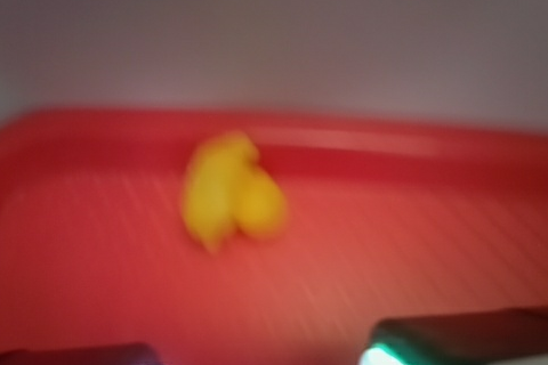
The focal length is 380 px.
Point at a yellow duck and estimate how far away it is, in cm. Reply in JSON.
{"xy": [231, 194], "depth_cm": 12.2}
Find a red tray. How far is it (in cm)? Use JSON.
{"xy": [58, 248], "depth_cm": 13.0}
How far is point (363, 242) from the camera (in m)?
0.129
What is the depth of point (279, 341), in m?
0.121
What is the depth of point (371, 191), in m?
0.133
